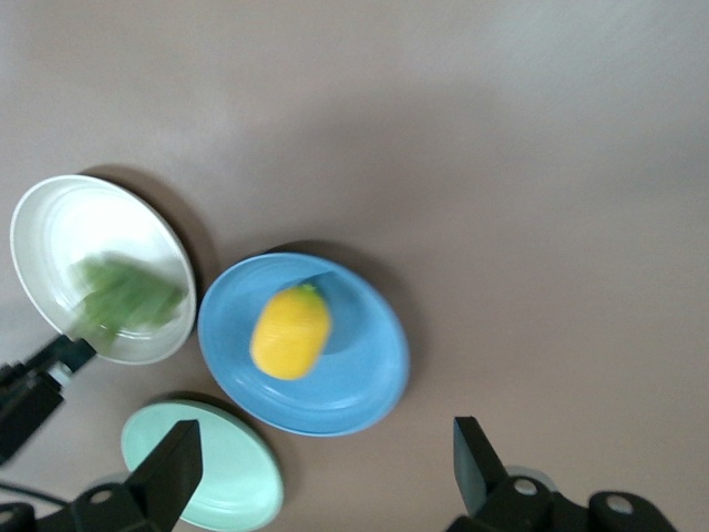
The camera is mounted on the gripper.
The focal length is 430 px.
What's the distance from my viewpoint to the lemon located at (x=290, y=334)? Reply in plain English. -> The lemon located at (x=290, y=334) appears at a camera distance of 33.5 centimeters.
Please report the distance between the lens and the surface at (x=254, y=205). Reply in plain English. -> The depth at the surface at (x=254, y=205) is 38.3 centimeters.
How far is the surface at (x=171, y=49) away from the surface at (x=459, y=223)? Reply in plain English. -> Between the surface at (x=171, y=49) and the surface at (x=459, y=223), the distance is 27.3 centimeters.
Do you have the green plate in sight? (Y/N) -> Y
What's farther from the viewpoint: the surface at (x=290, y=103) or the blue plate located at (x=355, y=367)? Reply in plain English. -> Between the surface at (x=290, y=103) and the blue plate located at (x=355, y=367), the more distant from the lens is the blue plate located at (x=355, y=367).
